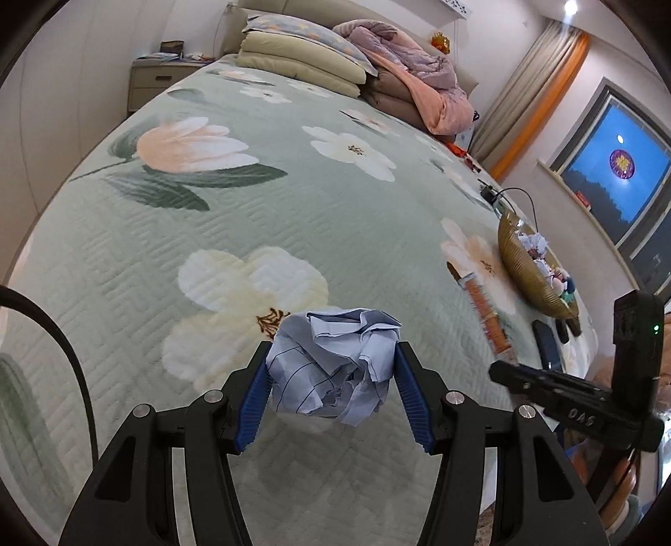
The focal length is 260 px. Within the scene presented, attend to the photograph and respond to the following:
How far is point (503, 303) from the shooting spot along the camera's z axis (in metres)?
0.310

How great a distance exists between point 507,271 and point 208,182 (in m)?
0.479

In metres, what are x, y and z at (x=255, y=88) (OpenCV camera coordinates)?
(-0.199, -0.491, 0.505)

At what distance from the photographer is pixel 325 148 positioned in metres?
0.369

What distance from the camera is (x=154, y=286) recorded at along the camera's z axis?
13.6cm

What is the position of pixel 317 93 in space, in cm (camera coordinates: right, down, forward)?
(-5.5, -64.4, 72.3)

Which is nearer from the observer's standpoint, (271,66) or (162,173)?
(162,173)

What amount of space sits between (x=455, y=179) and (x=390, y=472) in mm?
751

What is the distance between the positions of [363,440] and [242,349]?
0.091 m

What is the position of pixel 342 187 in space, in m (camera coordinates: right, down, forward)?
(0.011, -0.114, 0.304)

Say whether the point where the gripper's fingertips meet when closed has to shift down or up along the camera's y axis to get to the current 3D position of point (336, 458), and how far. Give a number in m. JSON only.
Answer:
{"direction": "down", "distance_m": 0.065}

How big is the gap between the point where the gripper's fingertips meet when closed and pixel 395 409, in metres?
0.070

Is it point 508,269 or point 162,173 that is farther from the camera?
point 508,269

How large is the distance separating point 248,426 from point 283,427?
65 millimetres

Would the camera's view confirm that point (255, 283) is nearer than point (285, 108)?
Yes

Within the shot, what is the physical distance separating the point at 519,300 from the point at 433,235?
200mm

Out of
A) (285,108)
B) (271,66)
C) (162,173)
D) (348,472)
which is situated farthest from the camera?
(271,66)

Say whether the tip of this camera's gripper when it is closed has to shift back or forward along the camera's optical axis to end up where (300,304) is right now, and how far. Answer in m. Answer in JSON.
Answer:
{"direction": "forward", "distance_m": 0.047}

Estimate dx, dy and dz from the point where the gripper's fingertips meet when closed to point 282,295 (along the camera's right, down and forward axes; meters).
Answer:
(-0.035, -0.025, 0.045)

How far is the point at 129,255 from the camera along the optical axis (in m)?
0.138

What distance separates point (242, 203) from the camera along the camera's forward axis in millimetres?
214

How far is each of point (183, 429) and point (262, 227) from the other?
0.570ft

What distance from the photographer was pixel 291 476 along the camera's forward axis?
0.346ft

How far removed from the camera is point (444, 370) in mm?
193

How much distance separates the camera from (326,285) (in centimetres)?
19.7

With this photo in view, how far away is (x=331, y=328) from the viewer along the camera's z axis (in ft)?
0.343

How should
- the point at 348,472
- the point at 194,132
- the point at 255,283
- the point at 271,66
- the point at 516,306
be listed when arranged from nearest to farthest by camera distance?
the point at 348,472 < the point at 255,283 < the point at 194,132 < the point at 516,306 < the point at 271,66
